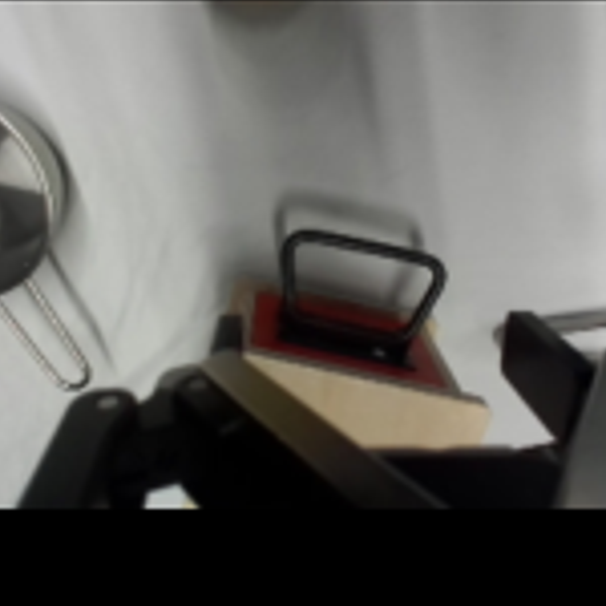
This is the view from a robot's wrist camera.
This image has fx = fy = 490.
distance from the spot at pixel (212, 264) to the tan wooden box seen at (365, 401)? Give it in cm. 15.1 cm
Depth to the spot at pixel (34, 50), please. Give it in cm. 28.7 cm
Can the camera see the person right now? No
Estimate how far from the lens the spot at pixel (539, 272) is. Give it in cm. 36.7 cm
